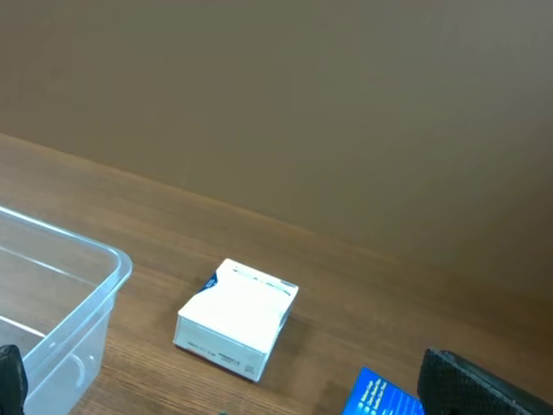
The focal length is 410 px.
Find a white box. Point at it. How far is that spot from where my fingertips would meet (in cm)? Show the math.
Where the fingertips would meet: pixel (232, 368), depth ≈ 9.5 cm
White box: pixel (232, 317), depth ≈ 34.5 cm
Ahead = object depth − fingertip depth = 34.5 − 9.5 = 25.0 cm
Right of the fingertips ≈ 0.0 cm
Down from the fingertips ≈ 5.0 cm
Distance = √(ahead² + right² + down²) = √(25.0² + 0.0² + 5.0²) = 25.5 cm
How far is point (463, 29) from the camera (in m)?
0.479
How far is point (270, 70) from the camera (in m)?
0.548
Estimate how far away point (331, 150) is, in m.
0.573
